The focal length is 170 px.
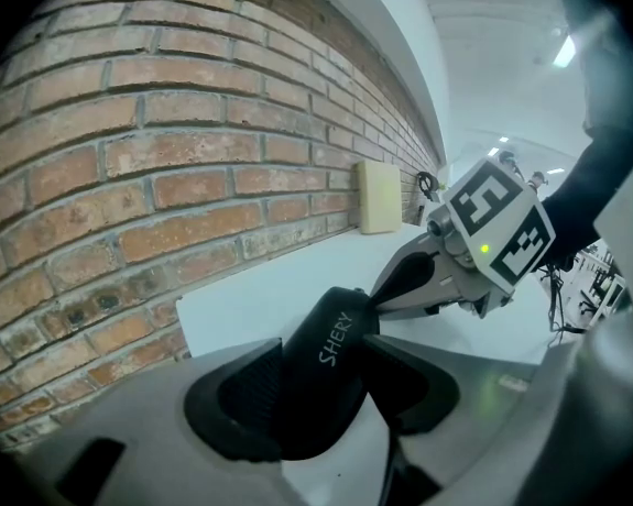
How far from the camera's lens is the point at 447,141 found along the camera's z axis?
1.250m

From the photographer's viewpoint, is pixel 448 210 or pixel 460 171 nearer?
pixel 448 210

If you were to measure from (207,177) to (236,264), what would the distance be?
6.06 inches

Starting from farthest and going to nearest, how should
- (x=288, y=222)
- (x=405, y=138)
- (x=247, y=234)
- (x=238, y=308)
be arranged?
(x=405, y=138), (x=288, y=222), (x=247, y=234), (x=238, y=308)

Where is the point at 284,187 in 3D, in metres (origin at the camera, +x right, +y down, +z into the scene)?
(-0.064, -0.132, 0.320)

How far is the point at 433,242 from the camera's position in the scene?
16.0cm

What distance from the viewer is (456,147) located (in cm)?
156.7

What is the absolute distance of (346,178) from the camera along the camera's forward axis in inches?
18.16

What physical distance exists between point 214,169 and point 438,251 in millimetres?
312

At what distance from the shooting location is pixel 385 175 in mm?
484

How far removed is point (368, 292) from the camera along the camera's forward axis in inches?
9.95

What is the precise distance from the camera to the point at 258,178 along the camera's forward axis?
10.74 inches

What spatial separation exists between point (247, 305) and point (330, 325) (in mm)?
152

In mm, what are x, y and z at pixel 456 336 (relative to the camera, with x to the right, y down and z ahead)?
(183, 107, 165)

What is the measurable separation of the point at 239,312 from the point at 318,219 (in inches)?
11.63

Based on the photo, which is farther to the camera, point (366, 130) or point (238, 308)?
point (366, 130)

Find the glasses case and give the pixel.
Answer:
(335, 333)

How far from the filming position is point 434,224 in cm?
14.2
